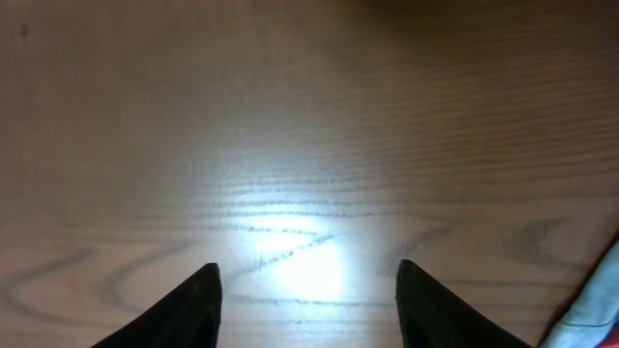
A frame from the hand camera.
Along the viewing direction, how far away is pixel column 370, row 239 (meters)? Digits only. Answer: 0.233
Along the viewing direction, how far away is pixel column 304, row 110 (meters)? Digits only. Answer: 0.208
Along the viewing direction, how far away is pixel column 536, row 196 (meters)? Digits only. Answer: 0.216
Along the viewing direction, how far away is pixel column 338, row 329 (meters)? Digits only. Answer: 0.259
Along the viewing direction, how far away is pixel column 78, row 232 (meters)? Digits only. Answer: 0.245
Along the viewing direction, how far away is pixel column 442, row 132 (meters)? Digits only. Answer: 0.207
